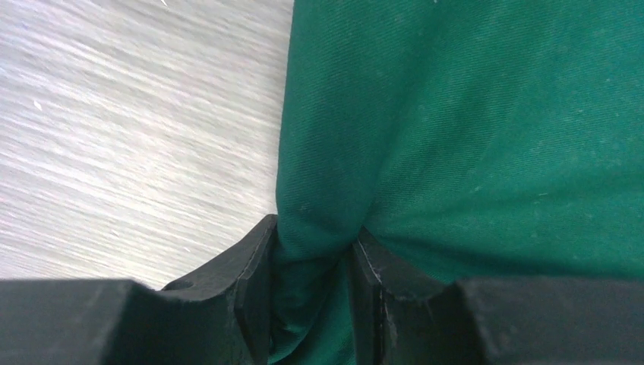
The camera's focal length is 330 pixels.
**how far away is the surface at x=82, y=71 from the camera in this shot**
Roughly 16.2 cm.

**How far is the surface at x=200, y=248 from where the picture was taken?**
Roughly 19.9 cm.

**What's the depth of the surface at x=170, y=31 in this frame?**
Roughly 15.4 cm.

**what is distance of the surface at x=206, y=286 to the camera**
Roughly 7.2 cm.

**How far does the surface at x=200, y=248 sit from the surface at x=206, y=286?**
Roughly 13.7 cm.

